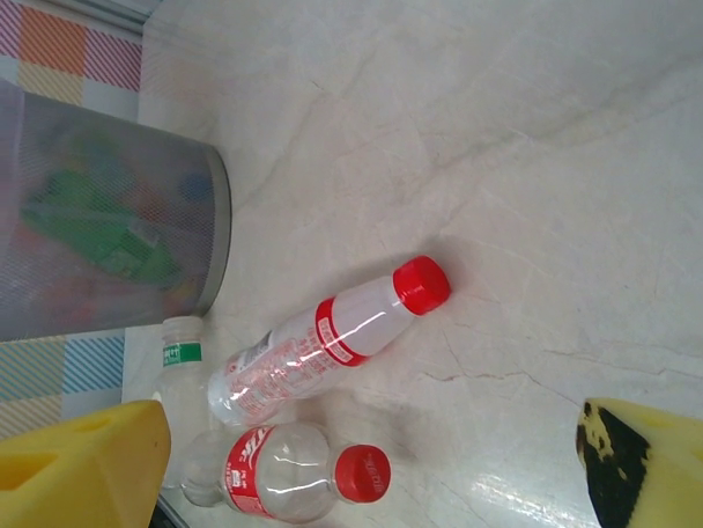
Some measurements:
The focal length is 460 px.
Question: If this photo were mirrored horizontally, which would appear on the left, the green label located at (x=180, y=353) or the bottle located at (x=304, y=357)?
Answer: The bottle

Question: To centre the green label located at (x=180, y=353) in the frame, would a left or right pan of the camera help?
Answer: Left

